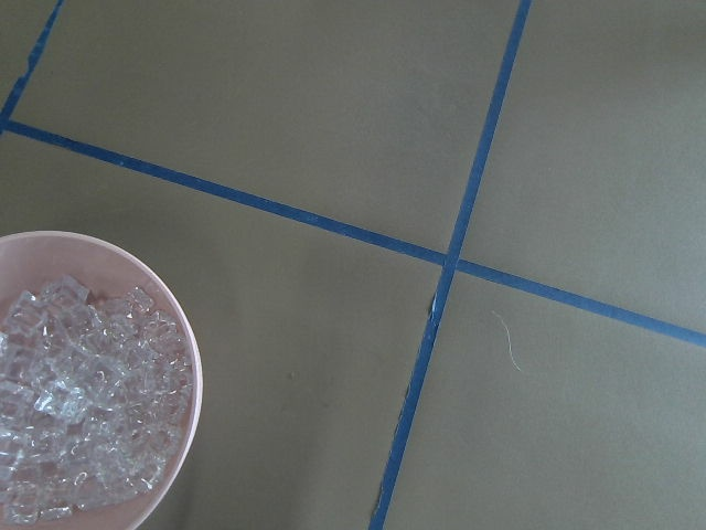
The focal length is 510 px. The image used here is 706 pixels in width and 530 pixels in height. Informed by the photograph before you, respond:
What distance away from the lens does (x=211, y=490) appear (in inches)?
14.96

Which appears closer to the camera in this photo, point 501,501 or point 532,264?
point 501,501

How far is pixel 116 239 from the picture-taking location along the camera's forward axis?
41.6 centimetres

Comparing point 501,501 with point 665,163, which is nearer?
point 501,501

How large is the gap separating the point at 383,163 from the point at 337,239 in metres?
0.077

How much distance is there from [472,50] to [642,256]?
9.11 inches

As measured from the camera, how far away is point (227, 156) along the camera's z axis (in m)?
0.433

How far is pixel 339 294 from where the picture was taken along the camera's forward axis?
0.412m

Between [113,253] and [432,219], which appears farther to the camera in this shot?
[432,219]

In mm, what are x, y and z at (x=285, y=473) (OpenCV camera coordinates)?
(-52, 158, 384)

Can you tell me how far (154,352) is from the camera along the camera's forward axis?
0.362 m

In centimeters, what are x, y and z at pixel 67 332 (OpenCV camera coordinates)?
(-20.4, 4.9, 36.2)

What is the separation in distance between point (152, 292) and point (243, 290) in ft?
0.261

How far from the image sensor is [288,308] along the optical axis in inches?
16.08

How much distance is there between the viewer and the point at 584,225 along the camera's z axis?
42.8cm

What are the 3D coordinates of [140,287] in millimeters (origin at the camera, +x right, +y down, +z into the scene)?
(-150, 17, 357)

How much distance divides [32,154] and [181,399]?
9.92 inches

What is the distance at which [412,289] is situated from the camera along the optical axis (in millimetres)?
414

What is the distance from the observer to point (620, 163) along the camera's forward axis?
0.440m

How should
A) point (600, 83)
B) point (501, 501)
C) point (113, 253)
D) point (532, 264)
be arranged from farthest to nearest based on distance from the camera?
point (600, 83) → point (532, 264) → point (501, 501) → point (113, 253)

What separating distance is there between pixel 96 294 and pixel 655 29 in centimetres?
53.1

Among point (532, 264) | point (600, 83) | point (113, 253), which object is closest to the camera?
point (113, 253)

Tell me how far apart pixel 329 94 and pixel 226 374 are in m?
0.252
